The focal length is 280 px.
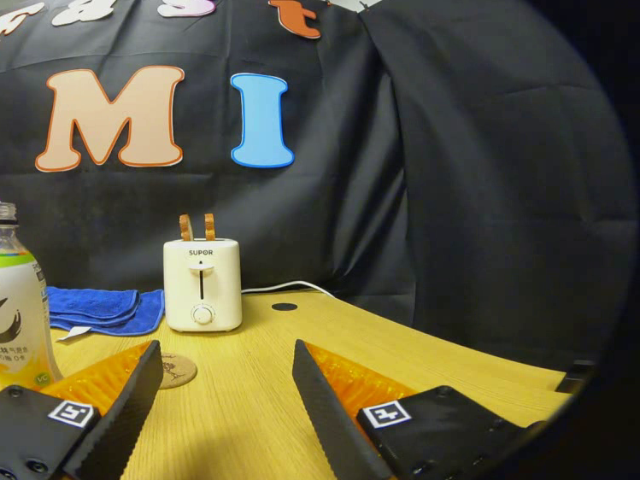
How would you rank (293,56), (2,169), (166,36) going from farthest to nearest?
(293,56), (166,36), (2,169)

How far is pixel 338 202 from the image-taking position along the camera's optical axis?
0.76 metres

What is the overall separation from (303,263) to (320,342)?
349 millimetres

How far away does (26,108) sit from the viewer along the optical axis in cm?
30.6

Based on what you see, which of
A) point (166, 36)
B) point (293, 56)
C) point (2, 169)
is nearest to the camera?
point (2, 169)

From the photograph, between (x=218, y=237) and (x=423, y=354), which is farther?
(x=218, y=237)

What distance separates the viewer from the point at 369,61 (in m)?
0.77

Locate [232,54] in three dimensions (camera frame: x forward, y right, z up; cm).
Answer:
(57.1, -19.2, 58.7)

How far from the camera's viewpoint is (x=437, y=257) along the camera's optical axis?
0.77 m

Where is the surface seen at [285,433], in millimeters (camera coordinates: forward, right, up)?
(185, -11, -191)

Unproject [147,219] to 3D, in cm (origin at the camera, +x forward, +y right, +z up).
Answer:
(54.8, -40.0, 5.2)

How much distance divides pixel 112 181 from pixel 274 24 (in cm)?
75.9

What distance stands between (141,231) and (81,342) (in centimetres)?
35.7

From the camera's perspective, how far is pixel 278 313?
535 mm

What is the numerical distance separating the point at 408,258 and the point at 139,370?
84.6cm

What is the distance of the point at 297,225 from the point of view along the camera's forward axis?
705 mm

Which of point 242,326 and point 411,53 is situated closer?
point 242,326

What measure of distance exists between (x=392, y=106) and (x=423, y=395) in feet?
3.10

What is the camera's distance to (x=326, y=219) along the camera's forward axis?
0.74m

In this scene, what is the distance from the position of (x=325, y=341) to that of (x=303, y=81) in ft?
2.48

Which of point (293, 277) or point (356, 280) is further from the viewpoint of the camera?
point (356, 280)

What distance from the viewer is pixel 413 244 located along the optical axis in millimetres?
834

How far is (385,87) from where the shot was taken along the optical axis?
0.81 meters
